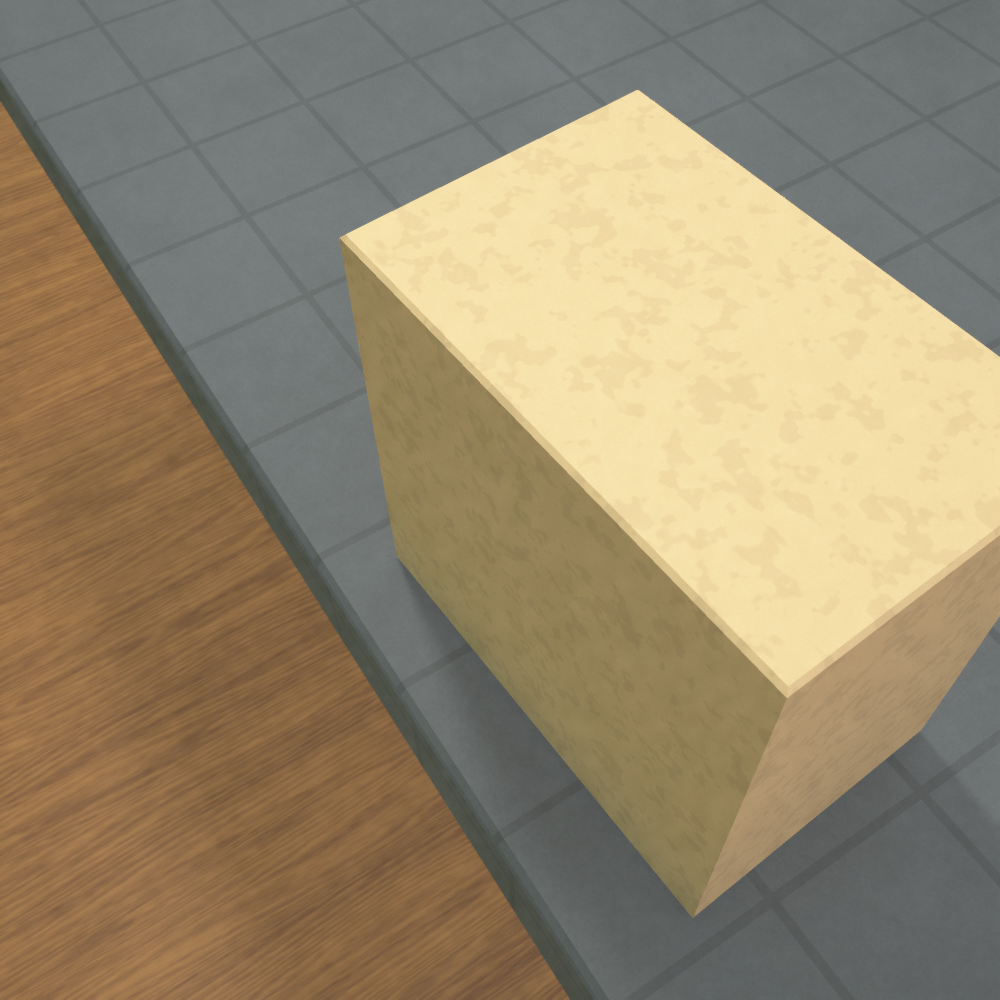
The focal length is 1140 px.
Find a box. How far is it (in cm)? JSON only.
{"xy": [680, 477], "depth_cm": 15.1}
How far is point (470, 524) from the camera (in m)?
0.200
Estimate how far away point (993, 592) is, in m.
0.173
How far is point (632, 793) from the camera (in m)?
0.202
